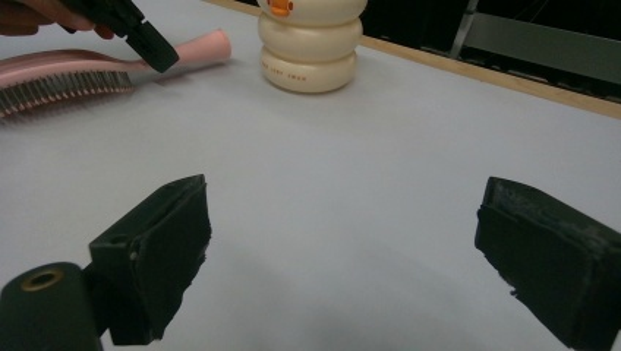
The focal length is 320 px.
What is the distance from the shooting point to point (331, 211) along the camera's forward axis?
0.676 ft

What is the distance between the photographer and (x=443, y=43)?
169.6 cm

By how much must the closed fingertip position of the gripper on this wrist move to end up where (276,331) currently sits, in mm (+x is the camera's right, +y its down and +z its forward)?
(-25, 67, 37)

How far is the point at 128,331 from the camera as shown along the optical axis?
6.3 centimetres

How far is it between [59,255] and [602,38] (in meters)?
1.780

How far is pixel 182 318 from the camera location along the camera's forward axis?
15.2cm

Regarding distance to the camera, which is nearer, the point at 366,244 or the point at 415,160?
the point at 366,244

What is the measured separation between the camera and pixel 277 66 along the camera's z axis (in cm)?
30.4

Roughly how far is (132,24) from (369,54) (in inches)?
10.47

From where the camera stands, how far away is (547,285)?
0.069 m

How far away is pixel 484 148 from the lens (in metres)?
0.265

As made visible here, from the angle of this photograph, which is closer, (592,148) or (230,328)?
(230,328)

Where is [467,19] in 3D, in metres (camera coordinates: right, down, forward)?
(0.732, -0.720, 1.464)

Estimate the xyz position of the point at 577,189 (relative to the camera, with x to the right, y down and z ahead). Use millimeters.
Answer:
(197, 11, 233)

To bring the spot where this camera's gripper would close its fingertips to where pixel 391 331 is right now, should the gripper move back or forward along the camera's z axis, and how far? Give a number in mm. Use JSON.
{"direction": "forward", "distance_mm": 39}

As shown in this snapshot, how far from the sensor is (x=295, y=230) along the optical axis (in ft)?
0.635

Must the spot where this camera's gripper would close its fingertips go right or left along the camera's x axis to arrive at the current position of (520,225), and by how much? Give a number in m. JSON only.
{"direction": "right", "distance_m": 0.041}

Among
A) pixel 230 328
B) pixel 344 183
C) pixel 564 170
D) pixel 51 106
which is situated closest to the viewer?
pixel 230 328

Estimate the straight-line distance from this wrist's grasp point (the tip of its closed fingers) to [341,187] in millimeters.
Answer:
111

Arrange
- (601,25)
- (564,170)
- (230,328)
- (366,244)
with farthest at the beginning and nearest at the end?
(601,25) → (564,170) → (366,244) → (230,328)

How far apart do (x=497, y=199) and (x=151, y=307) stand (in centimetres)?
8.5

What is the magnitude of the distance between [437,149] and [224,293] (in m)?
0.195

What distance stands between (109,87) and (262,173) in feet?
0.593

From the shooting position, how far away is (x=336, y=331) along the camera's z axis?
0.151 meters

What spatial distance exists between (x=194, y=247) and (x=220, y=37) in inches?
11.70

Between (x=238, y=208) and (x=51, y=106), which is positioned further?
(x=51, y=106)

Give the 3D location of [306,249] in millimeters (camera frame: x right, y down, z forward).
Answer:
(-2, 43, 184)
